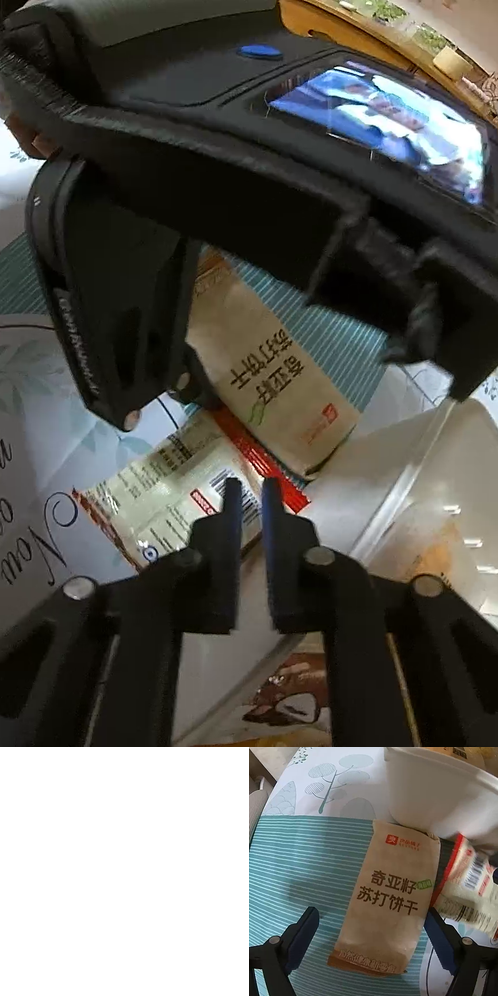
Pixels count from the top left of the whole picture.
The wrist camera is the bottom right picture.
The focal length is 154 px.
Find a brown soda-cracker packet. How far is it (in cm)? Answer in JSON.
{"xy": [390, 899], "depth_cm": 10.8}
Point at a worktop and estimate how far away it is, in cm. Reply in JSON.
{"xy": [290, 859], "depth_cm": 12.3}
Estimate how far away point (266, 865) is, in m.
0.124
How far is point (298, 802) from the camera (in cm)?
13.8
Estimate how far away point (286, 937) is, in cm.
7.1
